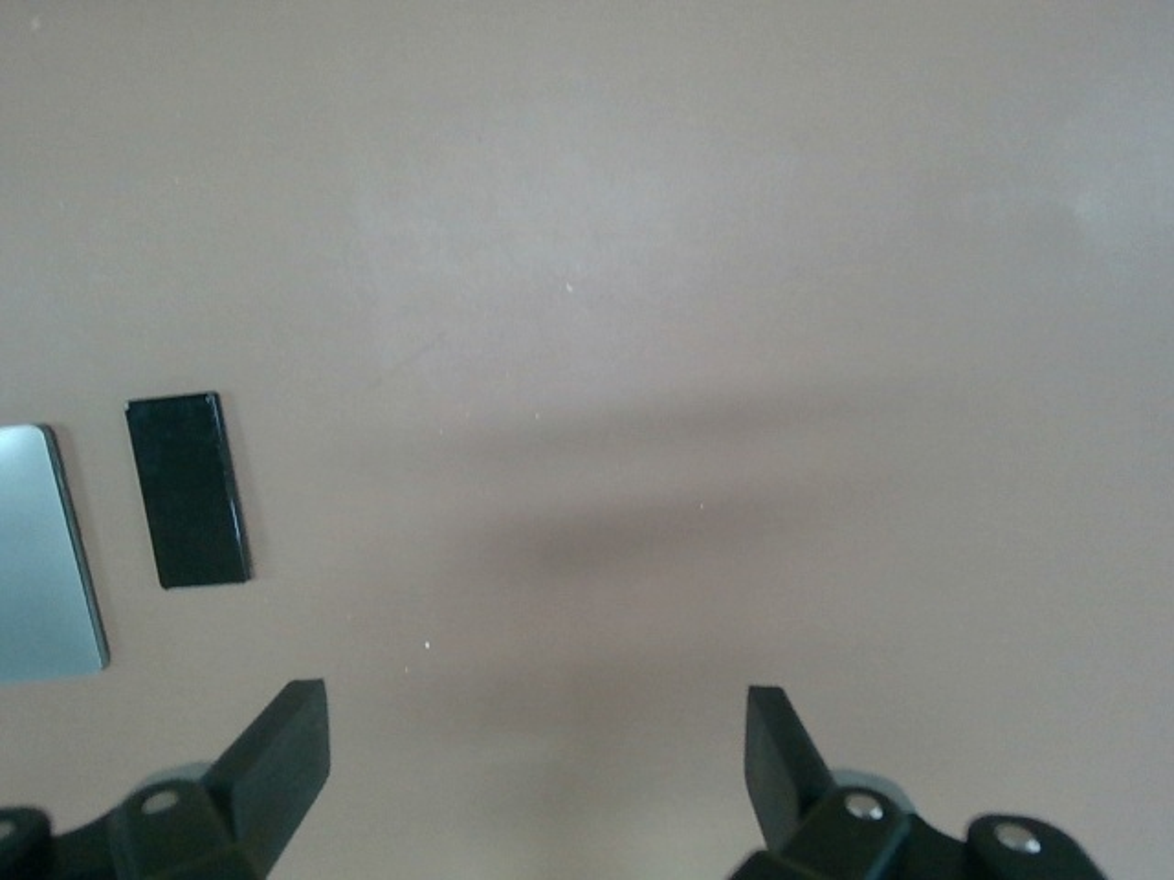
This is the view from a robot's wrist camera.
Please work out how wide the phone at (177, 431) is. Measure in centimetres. ~7.6 centimetres.
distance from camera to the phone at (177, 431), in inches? ~21.7 inches.
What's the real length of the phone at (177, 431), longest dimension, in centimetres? ~15.5 centimetres.
